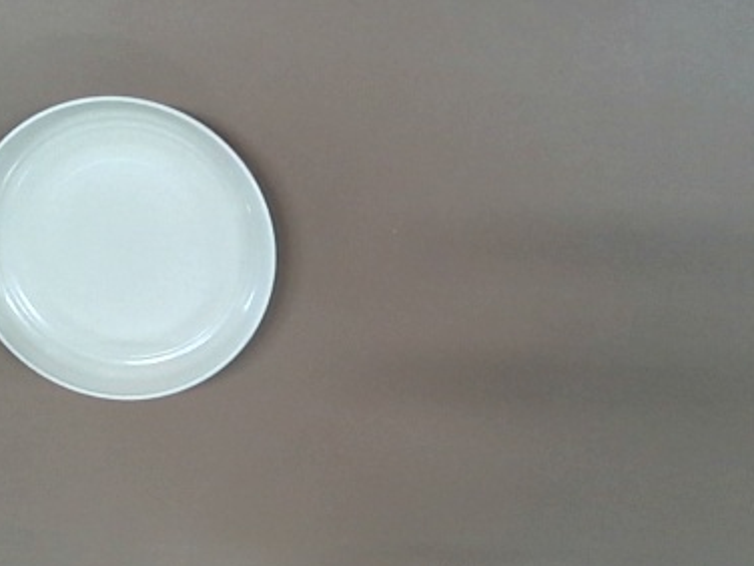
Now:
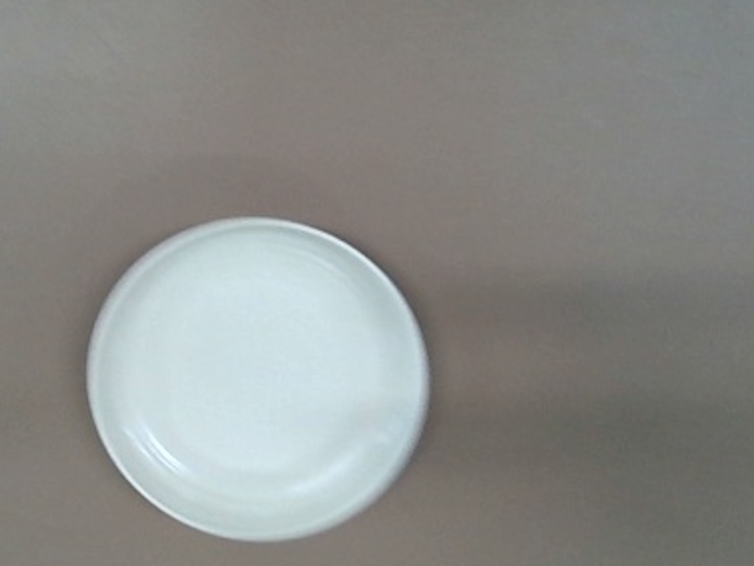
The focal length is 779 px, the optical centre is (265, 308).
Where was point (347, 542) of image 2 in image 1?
[210, 408]
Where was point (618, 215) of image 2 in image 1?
[464, 107]
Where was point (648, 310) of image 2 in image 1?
[491, 200]
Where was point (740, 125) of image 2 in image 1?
[583, 23]
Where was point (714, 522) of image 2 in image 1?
[547, 402]
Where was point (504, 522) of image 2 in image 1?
[354, 395]
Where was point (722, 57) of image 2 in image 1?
out of view
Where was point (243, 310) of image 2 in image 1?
[109, 185]
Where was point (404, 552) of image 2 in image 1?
[262, 419]
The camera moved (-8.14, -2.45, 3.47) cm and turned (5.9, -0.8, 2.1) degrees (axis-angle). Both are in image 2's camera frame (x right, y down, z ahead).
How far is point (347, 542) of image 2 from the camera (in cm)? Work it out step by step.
In image 1: (210, 408)
Lens distortion: small
With the camera's turn undone = (210, 408) rotated by (-5.9, 0.8, -2.1) degrees = (225, 493)
Parallax in x = 225 - 347 = -122 px
Pixels from centre = 225 - 265 = -40 px
Depth = (focal length · move right - pixels from centre · move ahead) / parallax = (779 · (-8.14) - (-40) · 3.47) / (-122) = (-6341.06 - (-138.8)) / (-122) = -6202.26 / (-122) = 50.8 cm
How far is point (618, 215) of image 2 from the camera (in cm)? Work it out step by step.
In image 1: (464, 107)
Lens distortion: small
With the camera's turn undone = (464, 107) rotated by (-5.9, 0.8, -2.1) degrees = (465, 183)
Parallax in x = 465 - 618 = -153 px
Pixels from centre = 465 - 265 = 200 px
Depth = (focal length · move right - pixels from centre · move ahead) / parallax = (779 · (-8.14) - 200 · 3.47) / (-153) = (-6341.06 - 694) / (-153) = -7035.06 / (-153) = 46.0 cm
